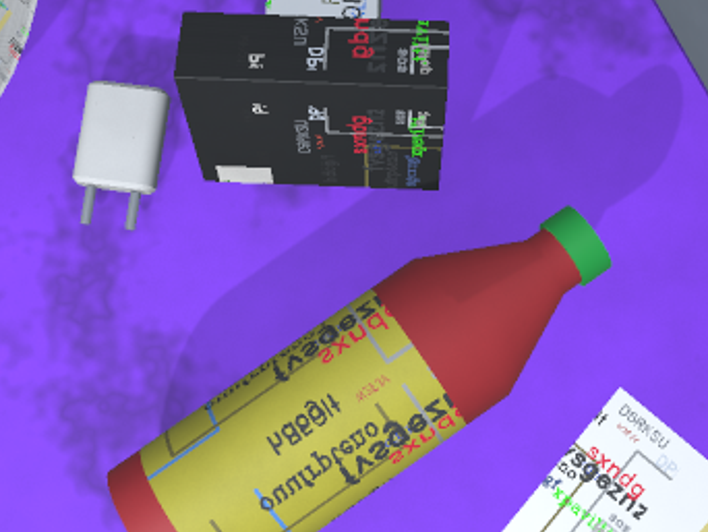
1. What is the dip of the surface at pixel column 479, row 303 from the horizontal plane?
~26 degrees.
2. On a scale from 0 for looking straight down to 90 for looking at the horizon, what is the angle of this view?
~7 degrees.
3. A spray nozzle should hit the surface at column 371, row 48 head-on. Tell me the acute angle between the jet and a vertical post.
~18 degrees.
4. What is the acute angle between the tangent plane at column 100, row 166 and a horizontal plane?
~0 degrees.
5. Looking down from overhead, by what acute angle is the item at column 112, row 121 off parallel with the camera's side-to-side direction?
~82 degrees.
